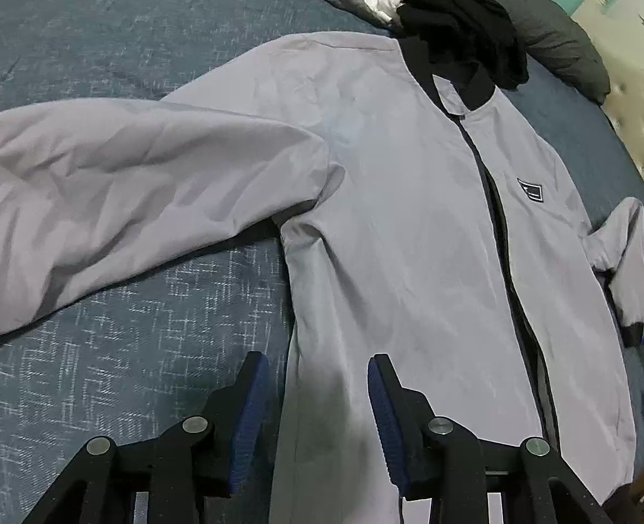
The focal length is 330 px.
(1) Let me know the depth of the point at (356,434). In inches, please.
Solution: 6.6
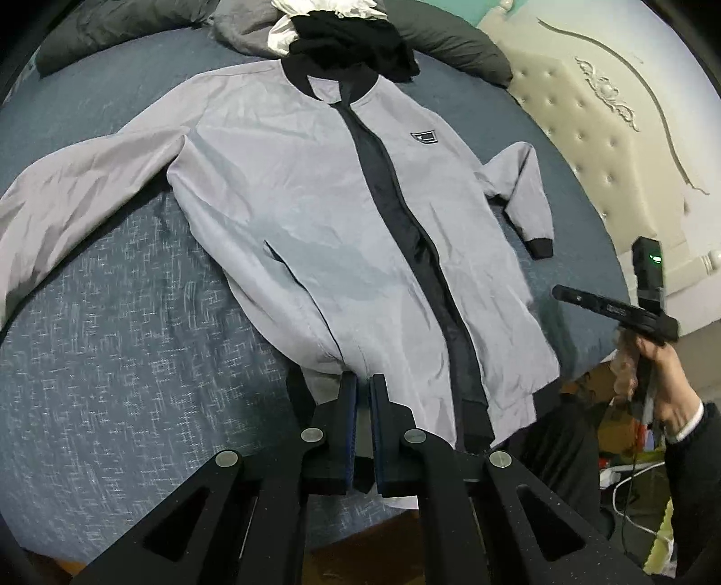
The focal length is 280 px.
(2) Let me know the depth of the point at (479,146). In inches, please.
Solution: 20.3
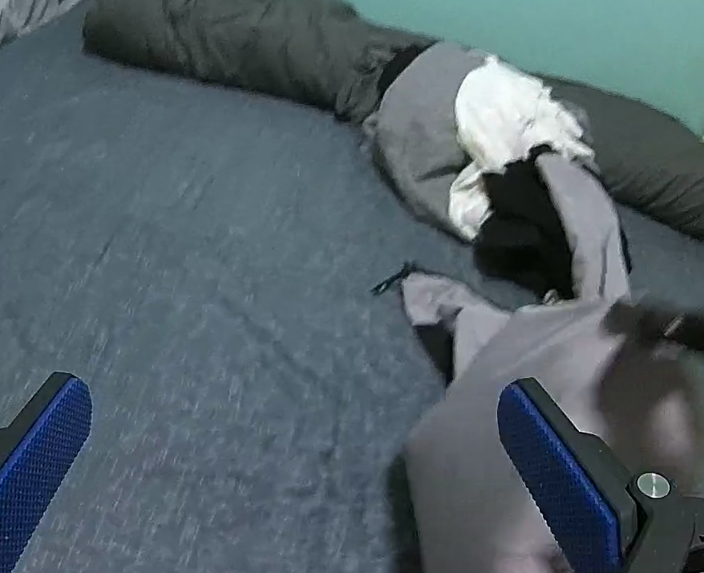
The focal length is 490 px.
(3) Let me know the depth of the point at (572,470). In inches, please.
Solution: 3.2
